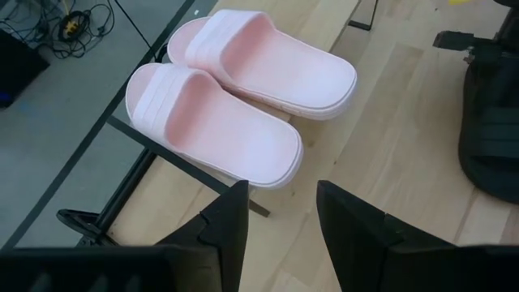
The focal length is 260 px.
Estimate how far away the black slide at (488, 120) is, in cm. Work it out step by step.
True size ≈ 17.3 cm
Opposite edges: (488, 65), (488, 193)
Apparent size = 193 - 65 = 128 px
Distance from the camera = focal length · true size / apparent size = 260 · 17.3 / 128 = 35.1 cm
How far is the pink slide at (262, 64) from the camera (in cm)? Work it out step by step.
True size ≈ 8.9 cm
Opposite edges: (246, 96), (279, 31)
Apparent size = √((279 - 246)² + (96 - 31)²) = 73 px
Distance from the camera = focal length · true size / apparent size = 260 · 8.9 / 73 = 31.7 cm
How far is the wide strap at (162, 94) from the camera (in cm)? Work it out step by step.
True size ≈ 8.6 cm
Opposite edges: (148, 136), (173, 65)
Apparent size = √((173 - 148)² + (136 - 65)²) = 75 px
Distance from the camera = focal length · true size / apparent size = 260 · 8.6 / 75 = 29.8 cm
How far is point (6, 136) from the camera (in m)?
1.813
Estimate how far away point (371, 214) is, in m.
0.075
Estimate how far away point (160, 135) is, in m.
0.277
